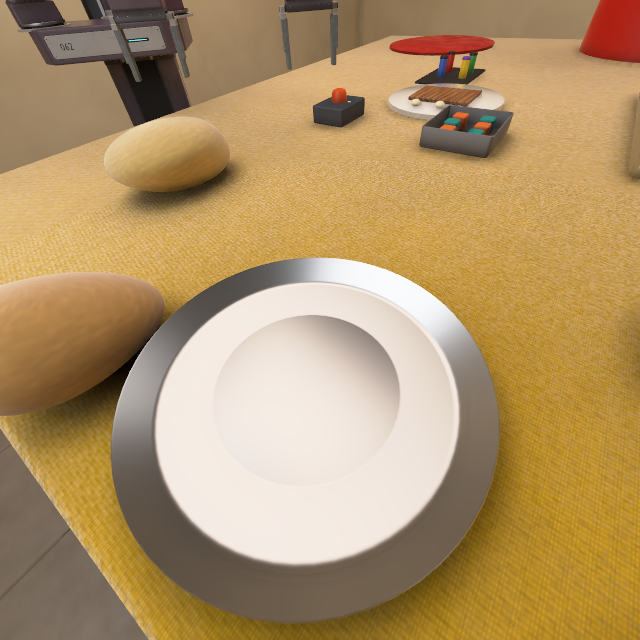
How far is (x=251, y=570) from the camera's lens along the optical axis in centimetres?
21.6

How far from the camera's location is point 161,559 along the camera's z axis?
0.694ft

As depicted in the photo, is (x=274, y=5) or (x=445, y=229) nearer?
(x=445, y=229)

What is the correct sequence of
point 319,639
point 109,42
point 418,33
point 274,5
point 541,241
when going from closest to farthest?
point 319,639
point 541,241
point 109,42
point 274,5
point 418,33

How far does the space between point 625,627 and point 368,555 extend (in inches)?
6.74

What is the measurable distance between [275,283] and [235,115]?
0.87 metres

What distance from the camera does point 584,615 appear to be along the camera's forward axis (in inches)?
8.10

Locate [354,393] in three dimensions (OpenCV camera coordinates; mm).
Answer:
(36, 76, 314)

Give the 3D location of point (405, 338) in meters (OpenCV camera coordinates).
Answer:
(0.099, 0.021, 0.352)

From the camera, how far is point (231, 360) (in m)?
0.35

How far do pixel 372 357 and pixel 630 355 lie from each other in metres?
0.28

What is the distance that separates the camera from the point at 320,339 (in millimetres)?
363

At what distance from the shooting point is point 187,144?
22.12 inches

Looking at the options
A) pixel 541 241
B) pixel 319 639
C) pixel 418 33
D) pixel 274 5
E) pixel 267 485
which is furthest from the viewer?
pixel 418 33

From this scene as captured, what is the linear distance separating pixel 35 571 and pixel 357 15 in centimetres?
427.6

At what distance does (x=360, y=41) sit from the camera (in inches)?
118.78

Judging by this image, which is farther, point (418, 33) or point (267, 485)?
point (418, 33)

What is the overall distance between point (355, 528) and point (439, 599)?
71mm

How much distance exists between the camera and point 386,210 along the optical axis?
21.95 inches

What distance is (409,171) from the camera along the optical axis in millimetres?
656

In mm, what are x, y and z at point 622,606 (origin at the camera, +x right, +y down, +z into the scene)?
(206, 195, 207)

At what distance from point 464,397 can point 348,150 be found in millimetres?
676

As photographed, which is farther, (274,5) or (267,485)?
(274,5)
